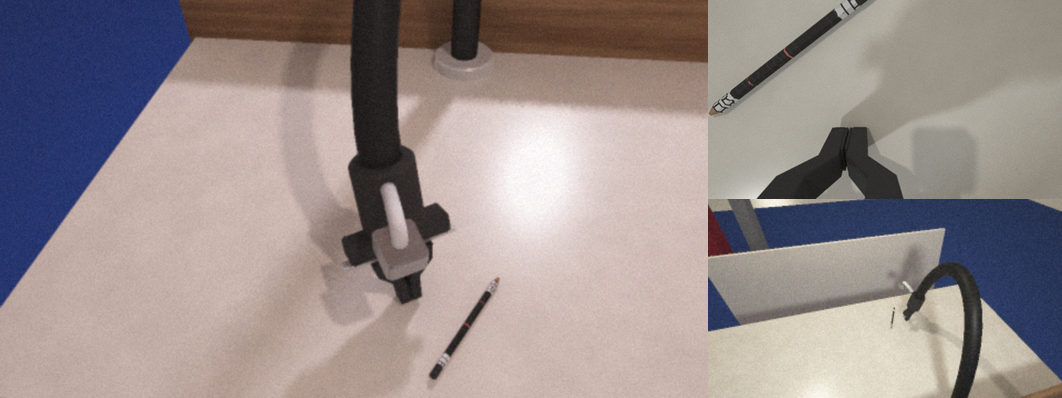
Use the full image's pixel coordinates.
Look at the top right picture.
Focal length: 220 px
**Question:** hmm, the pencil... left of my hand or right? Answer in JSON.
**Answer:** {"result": "left"}

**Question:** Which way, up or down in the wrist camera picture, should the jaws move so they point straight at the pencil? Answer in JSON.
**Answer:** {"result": "up"}

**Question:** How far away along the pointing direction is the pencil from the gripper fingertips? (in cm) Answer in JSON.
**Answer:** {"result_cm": 1.2}

